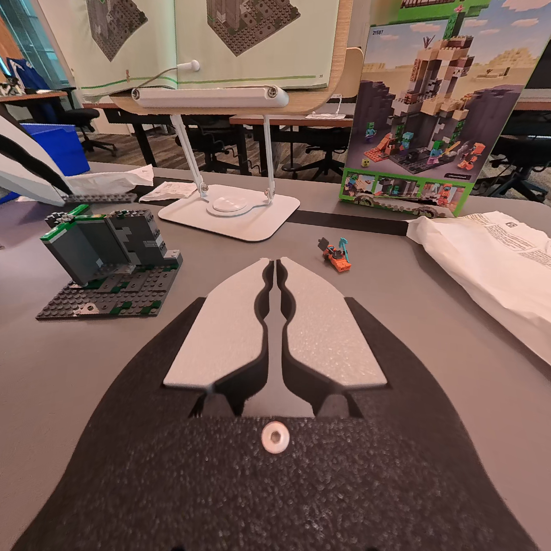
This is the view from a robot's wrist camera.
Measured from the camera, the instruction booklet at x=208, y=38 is 11.1in away.
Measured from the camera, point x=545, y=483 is 5.5in away.
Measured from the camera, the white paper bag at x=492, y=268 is 10.0in away.
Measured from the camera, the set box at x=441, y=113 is 12.3in away.
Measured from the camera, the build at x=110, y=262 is 11.7in away.
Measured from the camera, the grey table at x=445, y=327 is 8.8in away.
